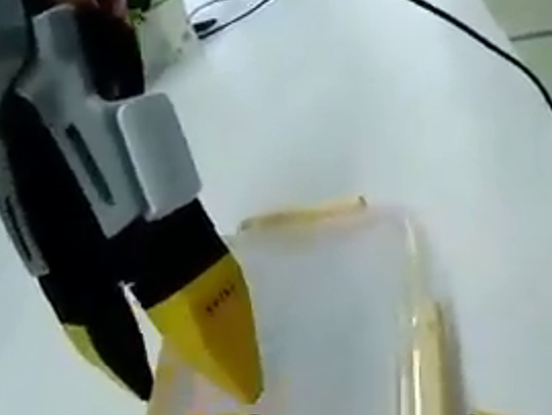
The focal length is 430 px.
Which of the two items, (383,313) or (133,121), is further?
(383,313)

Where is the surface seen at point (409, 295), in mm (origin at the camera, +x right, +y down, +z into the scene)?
(70, 47, 219)

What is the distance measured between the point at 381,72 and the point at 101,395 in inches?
14.46

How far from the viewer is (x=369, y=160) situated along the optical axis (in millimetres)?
311

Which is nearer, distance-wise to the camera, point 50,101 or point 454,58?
point 50,101

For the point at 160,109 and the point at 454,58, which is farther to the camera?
the point at 454,58

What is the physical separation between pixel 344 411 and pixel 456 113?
0.231m

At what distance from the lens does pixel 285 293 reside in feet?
0.861

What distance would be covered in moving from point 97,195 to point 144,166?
0.064 ft

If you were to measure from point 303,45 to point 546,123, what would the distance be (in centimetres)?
34.2

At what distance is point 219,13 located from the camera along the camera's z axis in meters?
0.860

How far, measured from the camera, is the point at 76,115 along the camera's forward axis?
103 mm

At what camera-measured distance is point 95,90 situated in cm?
10.2

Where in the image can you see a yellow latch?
(309, 211)

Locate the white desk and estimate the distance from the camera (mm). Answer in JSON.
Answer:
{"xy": [330, 121], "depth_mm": 371}

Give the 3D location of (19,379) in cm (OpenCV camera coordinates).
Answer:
(-25.5, 15.6, 33.8)

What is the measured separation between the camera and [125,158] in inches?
4.08

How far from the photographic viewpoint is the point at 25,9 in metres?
0.094

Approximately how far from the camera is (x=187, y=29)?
72.0cm
